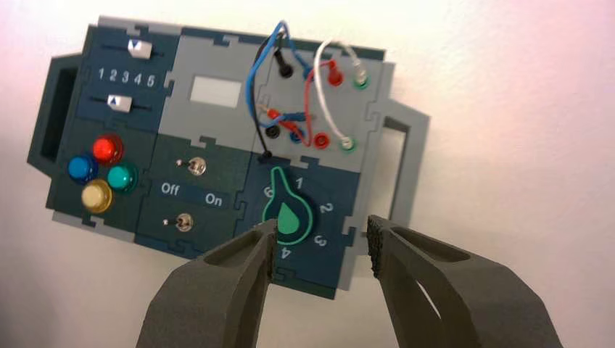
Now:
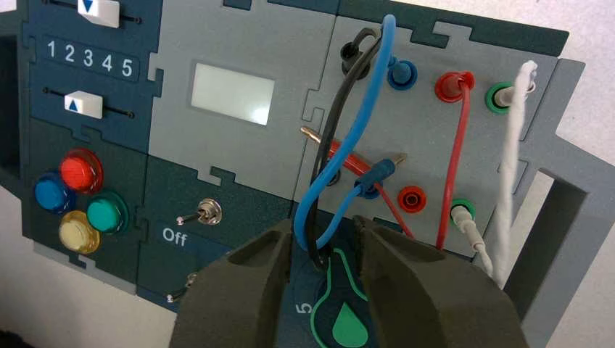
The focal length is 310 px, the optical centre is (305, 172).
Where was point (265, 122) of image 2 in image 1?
[235, 105]
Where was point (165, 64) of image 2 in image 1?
[175, 77]
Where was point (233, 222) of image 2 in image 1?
[213, 172]
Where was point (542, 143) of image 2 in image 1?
[384, 102]
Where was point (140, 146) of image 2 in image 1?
[152, 128]
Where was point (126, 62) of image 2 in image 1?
[151, 78]
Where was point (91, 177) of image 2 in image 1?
[113, 151]
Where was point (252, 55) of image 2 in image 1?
[229, 69]
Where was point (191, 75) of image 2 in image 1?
[191, 83]
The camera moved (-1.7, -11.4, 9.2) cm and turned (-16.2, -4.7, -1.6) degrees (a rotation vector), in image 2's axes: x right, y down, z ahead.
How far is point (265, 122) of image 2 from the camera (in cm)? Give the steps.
Match in image 1: (235, 105)
Lens distortion: small
Corrected for the turn = (235, 105) rotated by (16.2, 4.7, 1.6) degrees = (259, 5)
Disparity in y = 5 - 122 = -117 px
Pixels from centre = 5 - 172 = -167 px
Depth = (focal length × move down - pixels from centre × move ahead) / disparity = (310 × (-11.4) - (-167) × 9.2) / (-117) = (-3534 - (-1536.4)) / (-117) = -1997.6 / (-117) = 17.1 cm
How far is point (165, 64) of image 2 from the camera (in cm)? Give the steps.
Match in image 1: (175, 77)
Lens distortion: small
Corrected for the turn = (175, 77) rotated by (16.2, 4.7, 1.6) degrees = (192, -30)
Disparity in y = -30 - 64 = -94 px
Pixels from centre = -30 - 172 = -202 px
Depth = (focal length × move down - pixels from centre × move ahead) / disparity = (310 × (-11.4) - (-202) × 9.2) / (-94) = (-3534 - (-1858.4)) / (-94) = -1675.6 / (-94) = 17.8 cm
